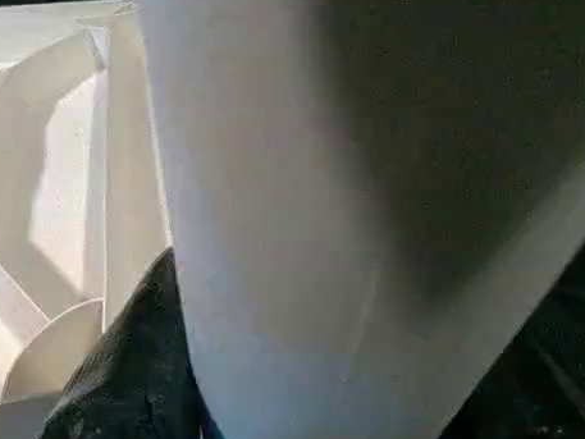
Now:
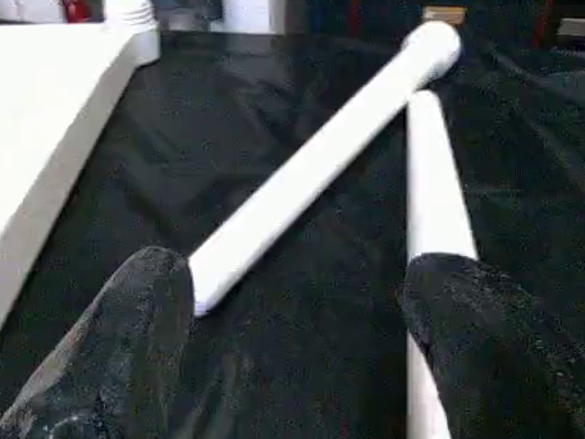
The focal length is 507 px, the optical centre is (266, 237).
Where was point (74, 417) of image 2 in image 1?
on the gripper
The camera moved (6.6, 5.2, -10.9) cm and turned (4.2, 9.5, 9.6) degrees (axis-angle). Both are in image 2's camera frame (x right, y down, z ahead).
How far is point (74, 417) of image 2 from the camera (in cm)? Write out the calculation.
Match in image 1: it moves with the camera, so can't triangulate
Depth ≈ 5.8 cm
